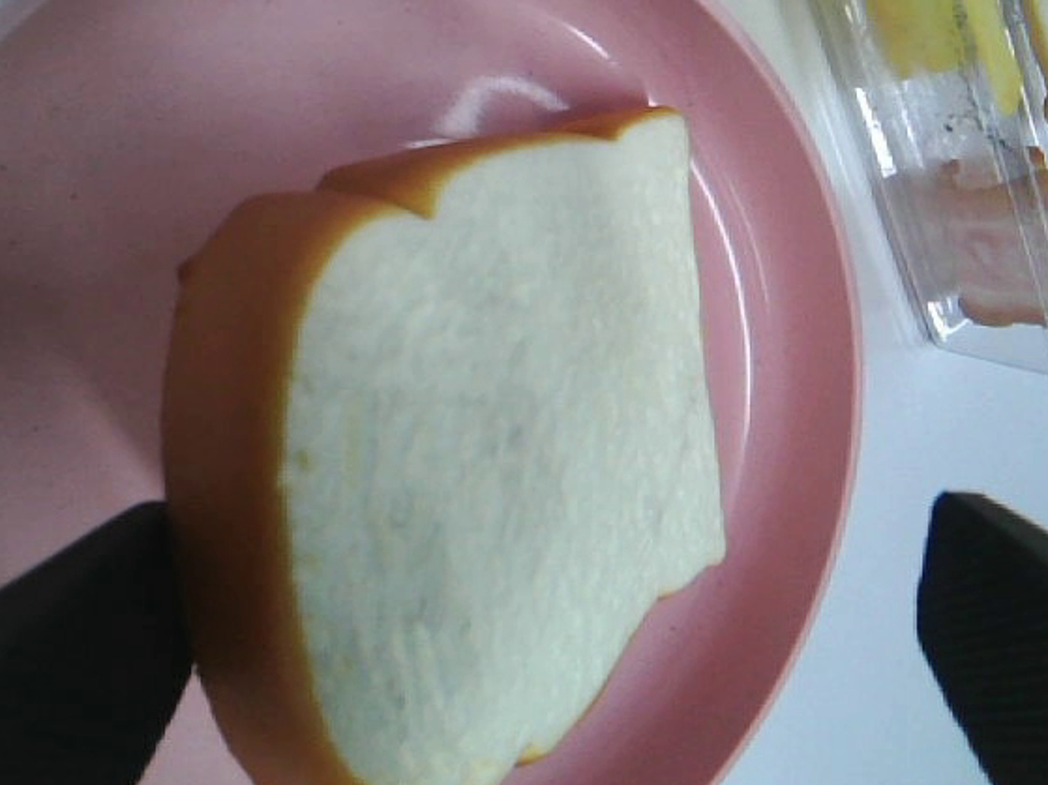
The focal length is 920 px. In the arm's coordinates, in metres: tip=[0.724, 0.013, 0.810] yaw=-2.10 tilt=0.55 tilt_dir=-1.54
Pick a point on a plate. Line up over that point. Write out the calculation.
Plate: at (214, 59)
Where the gripper would land: (367, 439)
Offset right in the image ≈ -0.030 m
Offset up in the image ≈ 0.073 m
Image right, in the arm's axes = (cos(yaw), sin(yaw)) = (cos(-2.10), sin(-2.10)) = (-0.505, -0.863)
Image up, in the arm's axes = (-sin(yaw), cos(yaw)) = (0.863, -0.505)
Move = offset right × image right + offset up × image up = -0.030 × (-0.505, -0.863) + 0.073 × (0.863, -0.505) = (0.078, -0.011) m
Target = tip + move = (0.724, 0.013) + (0.078, -0.011) = (0.802, 0.002) m
Length of the move = √(0.078² + (-0.011)²) = 0.079 m
Lined up before the move (within 0.02 m)? 0.079 ≥ 0.02, so no
